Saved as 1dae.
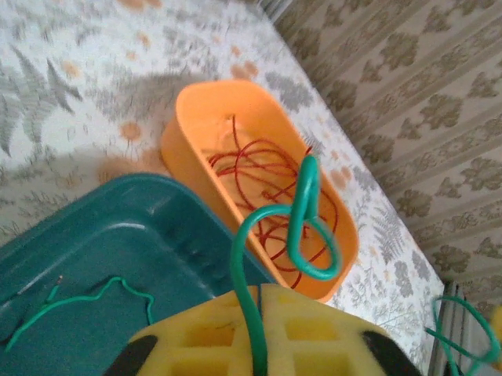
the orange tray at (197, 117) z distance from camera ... 339 mm
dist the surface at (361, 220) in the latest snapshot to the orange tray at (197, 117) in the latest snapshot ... 332 mm
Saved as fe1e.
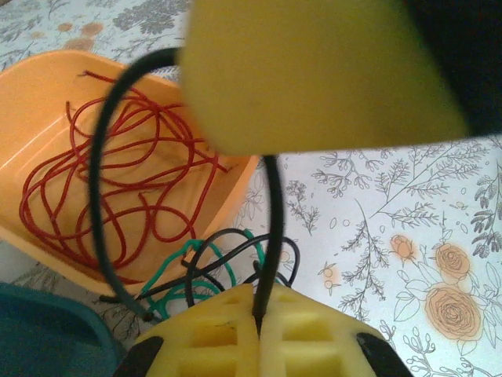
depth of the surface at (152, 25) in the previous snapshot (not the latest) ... 398 mm
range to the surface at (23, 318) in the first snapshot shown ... 190 mm
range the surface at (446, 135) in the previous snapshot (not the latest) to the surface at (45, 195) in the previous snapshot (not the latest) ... 638 mm
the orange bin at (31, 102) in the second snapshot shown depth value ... 288 mm
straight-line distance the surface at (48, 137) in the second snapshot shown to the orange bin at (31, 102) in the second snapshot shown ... 34 mm
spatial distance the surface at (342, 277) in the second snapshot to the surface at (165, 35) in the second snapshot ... 372 mm
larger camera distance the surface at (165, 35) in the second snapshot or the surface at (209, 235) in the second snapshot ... the surface at (165, 35) in the second snapshot
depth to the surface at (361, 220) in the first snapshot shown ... 517 mm
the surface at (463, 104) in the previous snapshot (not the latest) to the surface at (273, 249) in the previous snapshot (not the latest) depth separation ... 193 mm
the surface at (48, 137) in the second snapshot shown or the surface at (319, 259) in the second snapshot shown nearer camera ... the surface at (319, 259) in the second snapshot shown
